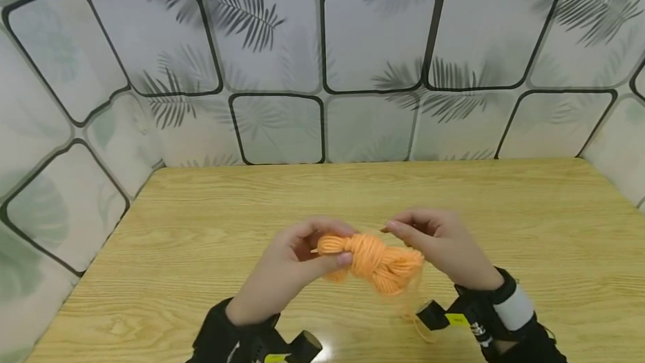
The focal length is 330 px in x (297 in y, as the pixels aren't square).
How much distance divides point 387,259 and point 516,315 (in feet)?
0.453

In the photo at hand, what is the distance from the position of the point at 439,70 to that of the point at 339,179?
310 mm

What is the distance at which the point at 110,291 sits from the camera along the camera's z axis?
52.4cm

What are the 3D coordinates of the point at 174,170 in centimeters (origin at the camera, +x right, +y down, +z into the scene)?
(-34.0, -2.8, 76.9)

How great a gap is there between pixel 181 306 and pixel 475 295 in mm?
410

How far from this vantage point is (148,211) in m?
0.663

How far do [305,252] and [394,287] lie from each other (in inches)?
3.70

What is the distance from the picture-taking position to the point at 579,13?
55.0 centimetres

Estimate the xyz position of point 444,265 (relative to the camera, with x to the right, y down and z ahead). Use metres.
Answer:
(0.122, 0.092, 0.328)

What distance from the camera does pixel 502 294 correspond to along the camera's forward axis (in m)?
0.309

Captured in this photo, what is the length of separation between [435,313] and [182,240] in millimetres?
452

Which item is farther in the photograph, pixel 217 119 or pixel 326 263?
pixel 217 119

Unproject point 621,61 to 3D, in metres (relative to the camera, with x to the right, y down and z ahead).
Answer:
(0.548, -0.244, 0.600)

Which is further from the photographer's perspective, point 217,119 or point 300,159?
point 300,159

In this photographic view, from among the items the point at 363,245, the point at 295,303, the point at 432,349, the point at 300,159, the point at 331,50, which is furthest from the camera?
the point at 300,159

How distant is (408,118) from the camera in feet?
2.255

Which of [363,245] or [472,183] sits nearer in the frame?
[363,245]

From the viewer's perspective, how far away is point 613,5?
537 millimetres

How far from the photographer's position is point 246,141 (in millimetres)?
734

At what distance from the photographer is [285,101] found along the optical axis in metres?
0.667

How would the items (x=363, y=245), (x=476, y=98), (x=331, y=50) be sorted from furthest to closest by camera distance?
(x=476, y=98), (x=331, y=50), (x=363, y=245)

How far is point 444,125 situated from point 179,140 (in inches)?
22.40

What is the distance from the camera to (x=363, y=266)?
289 millimetres
